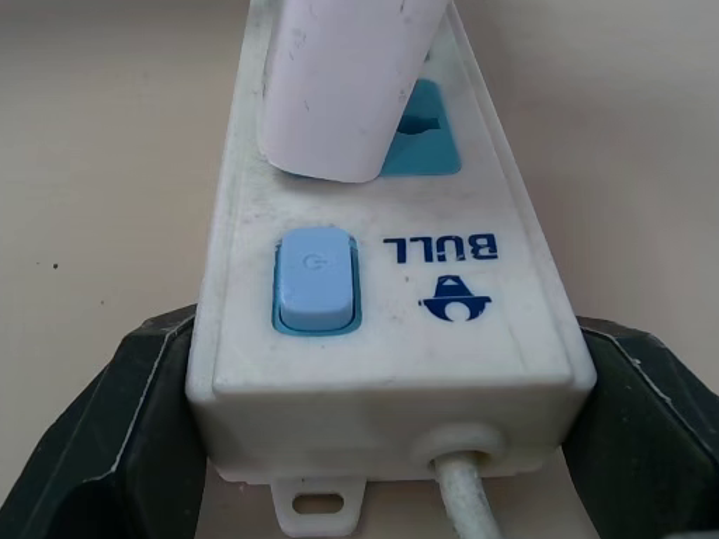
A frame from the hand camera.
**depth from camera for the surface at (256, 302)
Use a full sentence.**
Seen from the camera, the surface at (256, 302) lies at a depth of 8.0 cm.

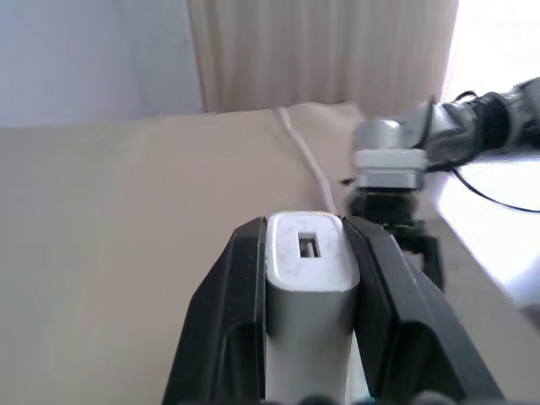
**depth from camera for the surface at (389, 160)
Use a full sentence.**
Seen from the camera, the surface at (389, 160) lies at a depth of 26.0 cm.

